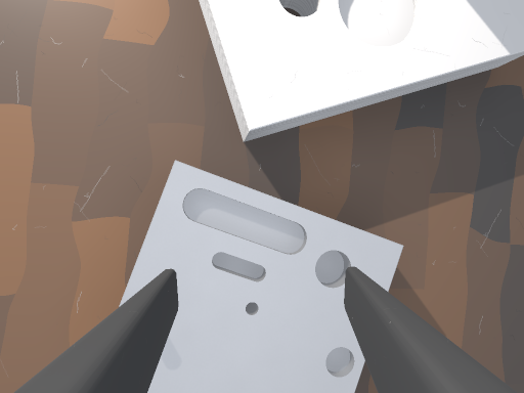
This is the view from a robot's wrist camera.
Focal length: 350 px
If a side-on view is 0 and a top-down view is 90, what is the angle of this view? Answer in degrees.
82 deg
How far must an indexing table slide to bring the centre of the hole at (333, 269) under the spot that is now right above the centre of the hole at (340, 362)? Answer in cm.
5 centimeters
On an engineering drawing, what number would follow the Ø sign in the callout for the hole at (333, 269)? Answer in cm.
2 centimeters
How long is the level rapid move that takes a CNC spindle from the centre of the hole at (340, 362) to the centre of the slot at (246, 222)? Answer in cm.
9 centimeters
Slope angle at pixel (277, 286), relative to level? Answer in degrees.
0 deg
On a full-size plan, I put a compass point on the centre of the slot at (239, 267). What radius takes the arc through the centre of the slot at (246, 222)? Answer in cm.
2 centimeters
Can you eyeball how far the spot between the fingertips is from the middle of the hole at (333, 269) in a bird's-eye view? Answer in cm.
4 centimeters
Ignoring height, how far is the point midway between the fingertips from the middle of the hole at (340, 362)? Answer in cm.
7 centimeters
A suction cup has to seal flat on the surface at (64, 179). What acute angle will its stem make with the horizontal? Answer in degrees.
90 deg
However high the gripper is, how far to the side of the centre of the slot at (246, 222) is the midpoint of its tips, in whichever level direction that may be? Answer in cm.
2 centimeters
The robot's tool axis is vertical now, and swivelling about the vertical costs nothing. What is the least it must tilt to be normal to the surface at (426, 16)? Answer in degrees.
0 deg
